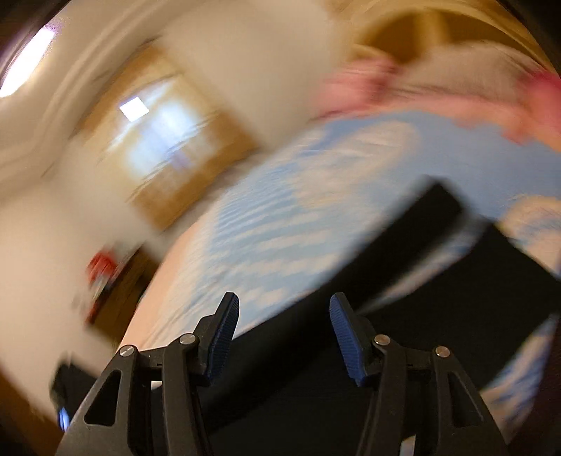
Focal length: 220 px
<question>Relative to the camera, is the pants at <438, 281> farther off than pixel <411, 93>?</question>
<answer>no</answer>
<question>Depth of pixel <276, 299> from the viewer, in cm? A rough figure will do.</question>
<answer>30 centimetres</answer>
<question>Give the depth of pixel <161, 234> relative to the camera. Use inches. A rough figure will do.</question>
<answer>91 inches</answer>
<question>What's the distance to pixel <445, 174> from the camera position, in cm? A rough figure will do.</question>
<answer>24 centimetres</answer>
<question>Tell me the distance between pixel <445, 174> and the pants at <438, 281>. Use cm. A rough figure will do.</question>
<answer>18 centimetres</answer>
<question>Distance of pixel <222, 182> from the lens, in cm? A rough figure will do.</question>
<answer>222 centimetres</answer>
